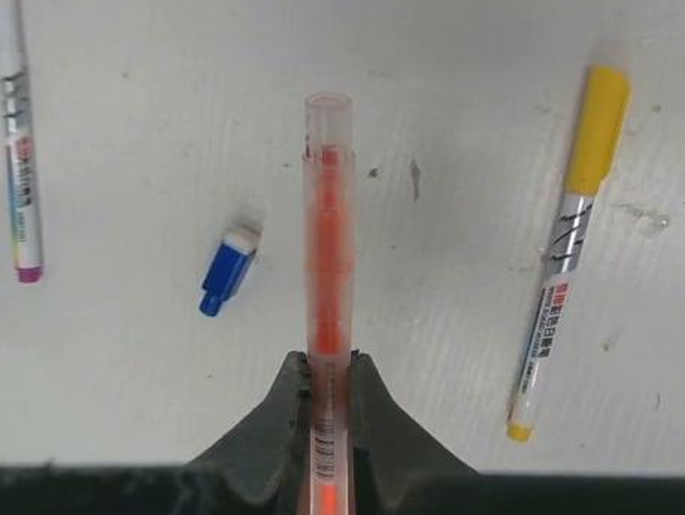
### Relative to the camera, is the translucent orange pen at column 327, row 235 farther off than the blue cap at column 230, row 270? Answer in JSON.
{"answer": false}

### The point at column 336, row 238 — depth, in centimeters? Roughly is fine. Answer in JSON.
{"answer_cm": 11}

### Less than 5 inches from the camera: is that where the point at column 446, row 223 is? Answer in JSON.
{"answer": false}

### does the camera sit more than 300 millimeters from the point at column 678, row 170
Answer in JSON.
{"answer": false}

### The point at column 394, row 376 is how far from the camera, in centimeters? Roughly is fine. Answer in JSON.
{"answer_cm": 24}

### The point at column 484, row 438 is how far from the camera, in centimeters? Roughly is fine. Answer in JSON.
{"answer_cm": 24}

